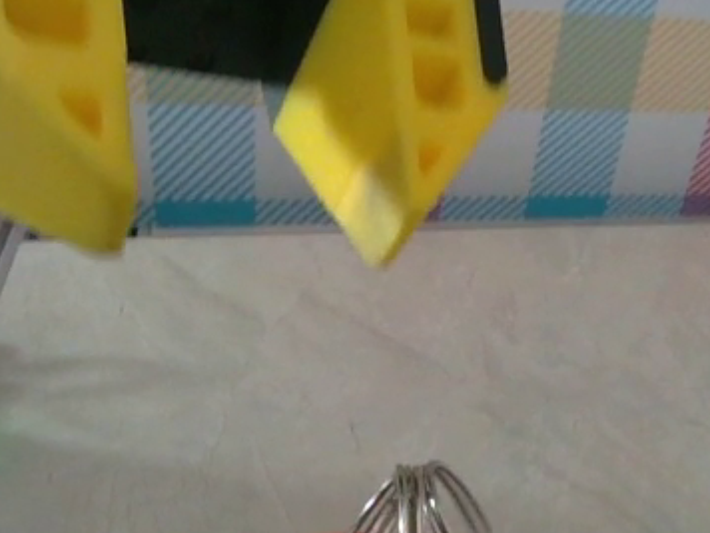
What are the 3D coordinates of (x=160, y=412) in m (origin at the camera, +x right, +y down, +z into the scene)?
(-0.108, 0.082, 0.443)

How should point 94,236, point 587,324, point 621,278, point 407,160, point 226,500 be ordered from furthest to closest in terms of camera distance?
point 621,278 → point 587,324 → point 226,500 → point 407,160 → point 94,236

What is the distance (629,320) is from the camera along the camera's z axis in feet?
1.799

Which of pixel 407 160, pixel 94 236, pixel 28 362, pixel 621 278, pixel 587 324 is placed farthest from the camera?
pixel 621 278

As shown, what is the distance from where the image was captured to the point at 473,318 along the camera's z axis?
541 mm

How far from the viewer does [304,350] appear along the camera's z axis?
500 mm

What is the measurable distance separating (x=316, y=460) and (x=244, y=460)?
0.038 meters

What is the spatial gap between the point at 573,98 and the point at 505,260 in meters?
0.197

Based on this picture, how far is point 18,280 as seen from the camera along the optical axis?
55.2 cm

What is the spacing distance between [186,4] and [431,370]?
0.351 m

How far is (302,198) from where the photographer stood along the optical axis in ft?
2.361

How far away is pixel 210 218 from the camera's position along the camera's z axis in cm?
71.3

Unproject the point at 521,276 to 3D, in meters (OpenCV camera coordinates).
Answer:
(0.128, 0.008, 0.595)

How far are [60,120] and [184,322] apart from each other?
428mm

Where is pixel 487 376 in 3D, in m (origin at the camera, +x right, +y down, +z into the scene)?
(0.083, 0.069, 0.484)

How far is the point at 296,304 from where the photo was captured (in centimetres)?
54.5

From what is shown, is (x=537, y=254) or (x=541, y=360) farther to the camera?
(x=537, y=254)

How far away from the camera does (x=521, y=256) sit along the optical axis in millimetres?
624

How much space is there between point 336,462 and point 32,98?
0.340 metres

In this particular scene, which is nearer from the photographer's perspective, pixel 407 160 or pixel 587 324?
pixel 407 160

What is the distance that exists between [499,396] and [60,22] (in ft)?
1.302

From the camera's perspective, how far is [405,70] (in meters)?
0.132

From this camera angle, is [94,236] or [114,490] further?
[114,490]
